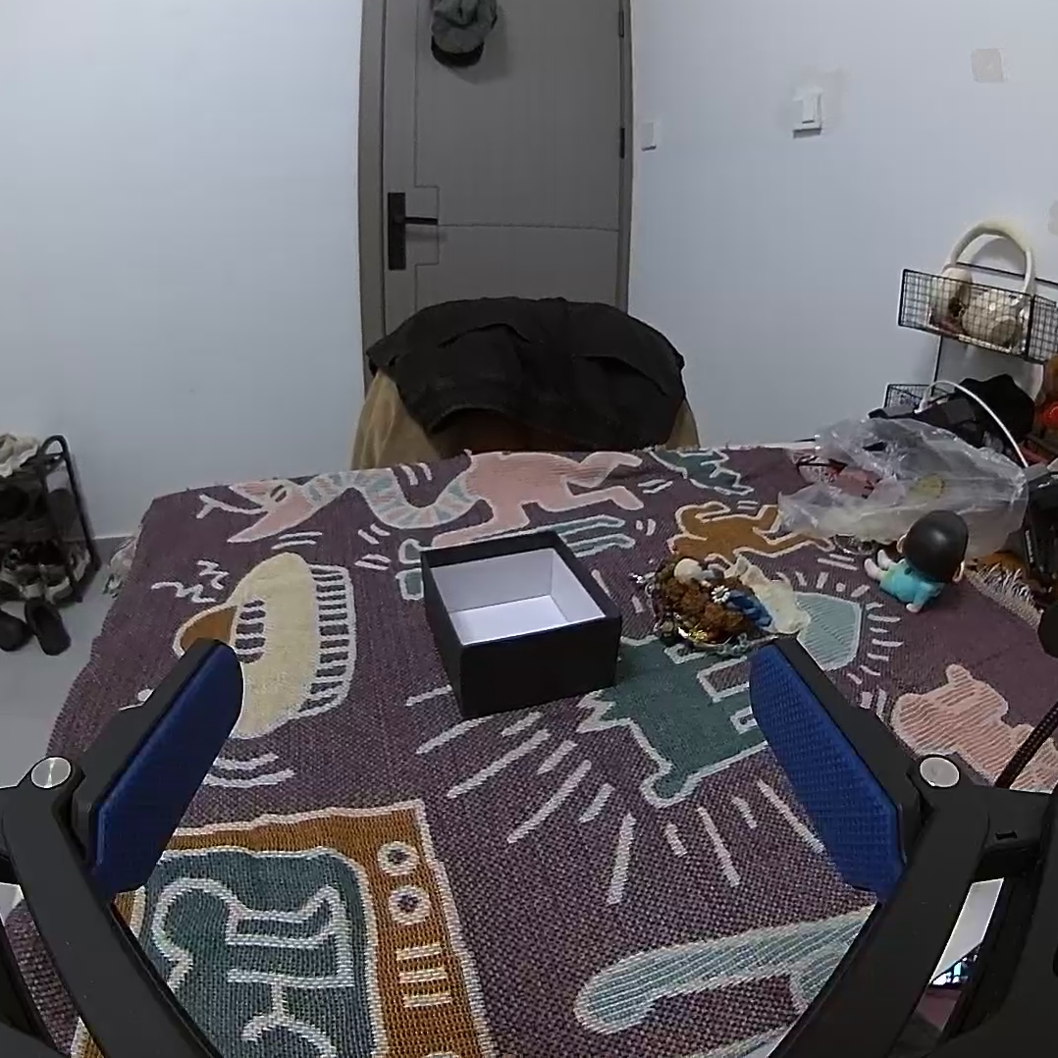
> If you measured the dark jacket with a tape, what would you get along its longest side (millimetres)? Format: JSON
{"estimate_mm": 491}
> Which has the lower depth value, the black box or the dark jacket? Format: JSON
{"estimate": "black box"}
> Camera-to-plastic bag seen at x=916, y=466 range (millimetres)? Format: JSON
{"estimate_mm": 541}
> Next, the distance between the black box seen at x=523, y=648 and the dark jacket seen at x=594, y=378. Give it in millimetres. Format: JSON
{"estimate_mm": 620}
